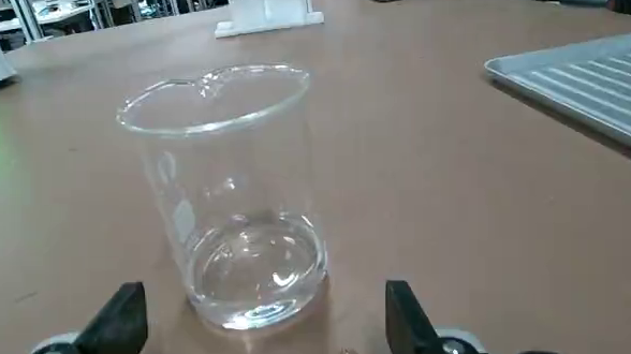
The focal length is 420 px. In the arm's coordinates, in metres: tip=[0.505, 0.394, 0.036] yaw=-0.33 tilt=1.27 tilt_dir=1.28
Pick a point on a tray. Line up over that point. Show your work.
Tray: pixel (583, 79)
Spot straight below the gripper: (283, 346)
Offset right in the picture ≈ 0.265 m
Offset up in the picture ≈ 0.235 m
Picture right, in the arm's axes = (cos(yaw), sin(yaw)) = (cos(-0.33), sin(-0.33)) = (0.946, -0.324)
Picture up, in the arm's axes = (-sin(yaw), cos(yaw)) = (0.324, 0.946)
Move = offset right × picture right + offset up × picture up = 0.265 × (0.946, -0.324) + 0.235 × (0.324, 0.946) = (0.327, 0.136) m
New position = tip + move = (0.505, 0.394) + (0.327, 0.136) = (0.832, 0.530) m
Distance to move = √(0.327² + 0.136²) = 0.354 m
Lined up before the move (within 0.02 m)? 0.354 ≥ 0.02, so no
